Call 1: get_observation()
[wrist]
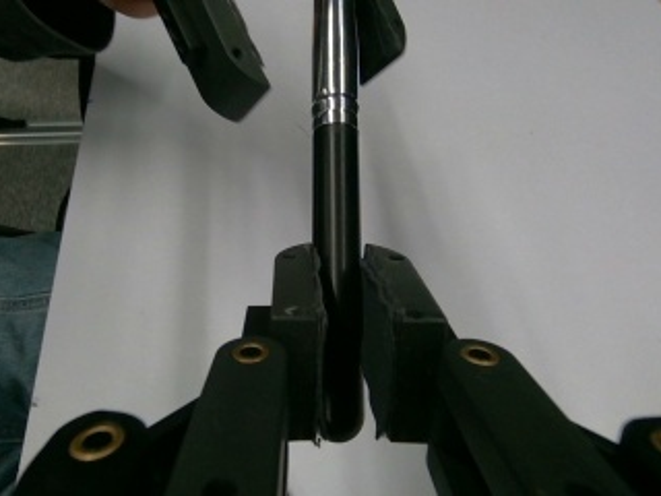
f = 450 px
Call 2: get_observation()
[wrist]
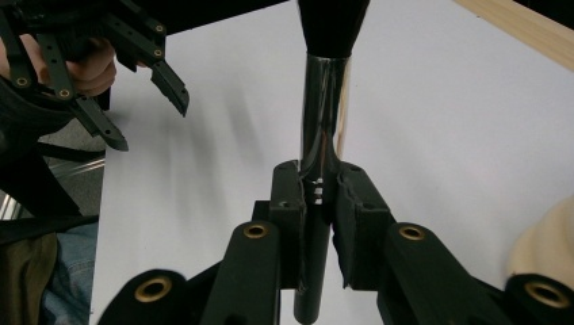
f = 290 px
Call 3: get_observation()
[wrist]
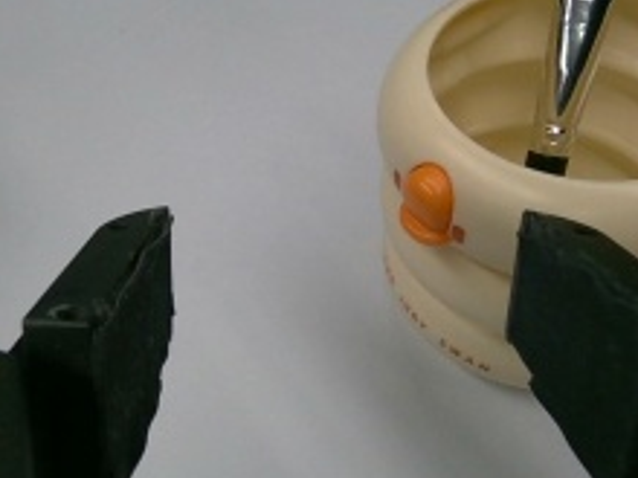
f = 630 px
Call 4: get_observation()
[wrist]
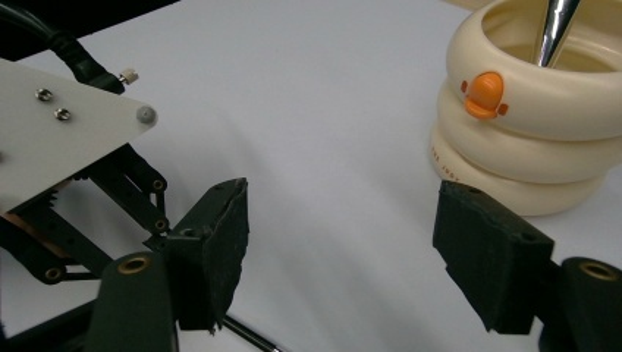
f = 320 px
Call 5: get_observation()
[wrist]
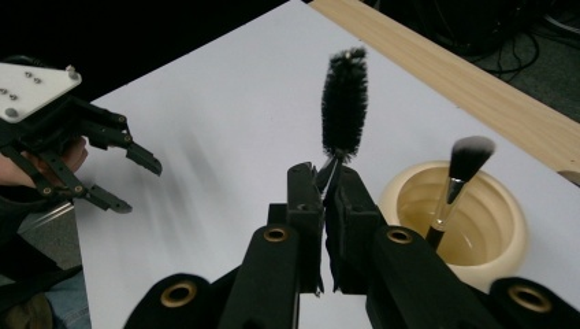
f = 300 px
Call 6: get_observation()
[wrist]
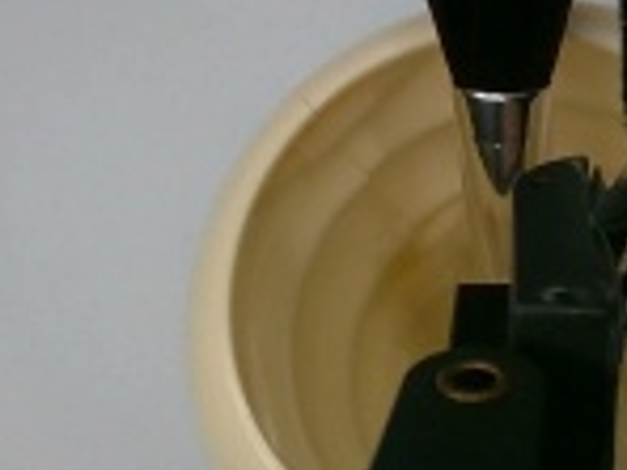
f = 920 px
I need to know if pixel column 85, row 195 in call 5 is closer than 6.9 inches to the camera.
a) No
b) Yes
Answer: a)
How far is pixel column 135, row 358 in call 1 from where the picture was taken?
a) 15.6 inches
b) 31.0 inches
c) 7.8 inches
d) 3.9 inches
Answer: c)
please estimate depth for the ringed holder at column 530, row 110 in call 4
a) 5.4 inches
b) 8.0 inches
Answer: a)
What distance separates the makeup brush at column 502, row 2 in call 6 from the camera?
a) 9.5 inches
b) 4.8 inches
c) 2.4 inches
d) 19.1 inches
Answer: b)
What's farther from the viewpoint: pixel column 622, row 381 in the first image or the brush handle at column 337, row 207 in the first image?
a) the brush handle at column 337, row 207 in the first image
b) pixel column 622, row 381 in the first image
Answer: b)
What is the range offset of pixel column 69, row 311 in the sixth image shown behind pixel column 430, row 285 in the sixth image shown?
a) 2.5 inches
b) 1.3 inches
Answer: a)
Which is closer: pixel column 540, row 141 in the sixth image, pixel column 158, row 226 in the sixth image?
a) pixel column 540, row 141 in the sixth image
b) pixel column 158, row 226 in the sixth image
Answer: a)
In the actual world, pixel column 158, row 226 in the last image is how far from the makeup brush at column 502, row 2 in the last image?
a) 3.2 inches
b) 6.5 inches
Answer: b)
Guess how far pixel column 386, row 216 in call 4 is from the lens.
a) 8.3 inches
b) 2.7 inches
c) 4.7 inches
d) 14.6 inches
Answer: a)
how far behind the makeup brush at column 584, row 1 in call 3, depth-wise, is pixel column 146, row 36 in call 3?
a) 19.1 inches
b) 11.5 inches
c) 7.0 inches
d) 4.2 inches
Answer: c)
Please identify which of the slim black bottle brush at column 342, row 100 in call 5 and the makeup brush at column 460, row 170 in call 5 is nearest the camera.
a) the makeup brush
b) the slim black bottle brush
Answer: b)
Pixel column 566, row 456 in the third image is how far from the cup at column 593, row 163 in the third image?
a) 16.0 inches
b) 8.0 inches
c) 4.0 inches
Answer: c)
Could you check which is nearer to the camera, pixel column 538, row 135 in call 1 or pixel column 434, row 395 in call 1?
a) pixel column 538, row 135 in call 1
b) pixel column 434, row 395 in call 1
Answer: b)
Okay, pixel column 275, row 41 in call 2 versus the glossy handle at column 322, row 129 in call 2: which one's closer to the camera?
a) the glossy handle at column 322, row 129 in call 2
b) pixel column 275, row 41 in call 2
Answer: a)
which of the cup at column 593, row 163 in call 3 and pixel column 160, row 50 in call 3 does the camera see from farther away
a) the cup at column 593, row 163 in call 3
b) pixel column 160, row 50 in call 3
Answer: b)
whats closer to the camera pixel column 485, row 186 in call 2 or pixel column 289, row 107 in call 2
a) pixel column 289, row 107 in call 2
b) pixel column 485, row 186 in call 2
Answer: b)
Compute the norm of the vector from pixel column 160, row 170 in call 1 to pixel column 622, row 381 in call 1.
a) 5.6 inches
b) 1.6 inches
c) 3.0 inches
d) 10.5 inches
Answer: d)
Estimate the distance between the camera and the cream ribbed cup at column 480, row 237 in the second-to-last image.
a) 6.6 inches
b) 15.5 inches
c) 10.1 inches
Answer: c)
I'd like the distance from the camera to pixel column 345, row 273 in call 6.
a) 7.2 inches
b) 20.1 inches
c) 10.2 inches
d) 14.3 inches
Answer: a)
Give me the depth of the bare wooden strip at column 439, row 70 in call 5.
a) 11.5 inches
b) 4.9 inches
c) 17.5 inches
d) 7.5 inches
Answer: c)
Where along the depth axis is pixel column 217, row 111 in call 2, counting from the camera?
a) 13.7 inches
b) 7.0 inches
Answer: a)
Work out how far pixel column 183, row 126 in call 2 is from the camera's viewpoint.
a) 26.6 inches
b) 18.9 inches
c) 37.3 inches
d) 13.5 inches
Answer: d)
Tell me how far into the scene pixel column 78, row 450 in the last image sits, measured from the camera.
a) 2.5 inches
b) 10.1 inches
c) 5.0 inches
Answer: b)
